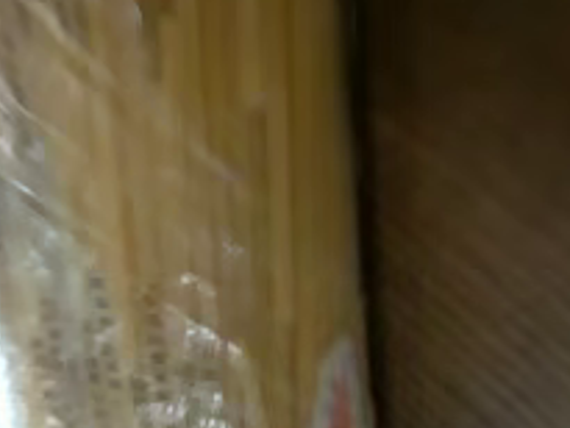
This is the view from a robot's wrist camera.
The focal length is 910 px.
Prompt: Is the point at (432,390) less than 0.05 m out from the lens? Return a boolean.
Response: False

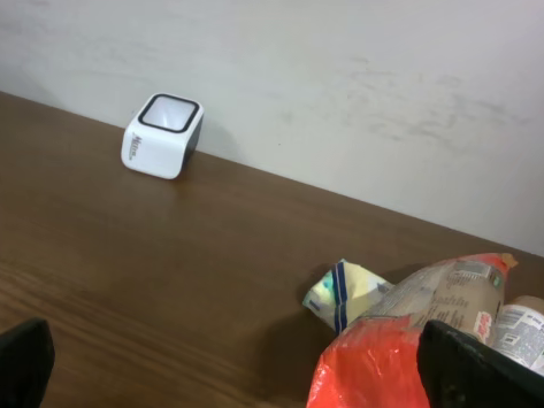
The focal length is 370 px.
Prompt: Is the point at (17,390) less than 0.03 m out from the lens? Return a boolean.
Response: False

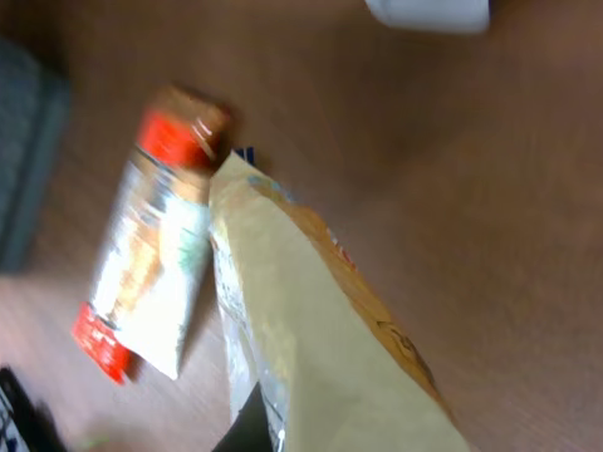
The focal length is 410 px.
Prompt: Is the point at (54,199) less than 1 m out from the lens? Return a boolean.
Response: True

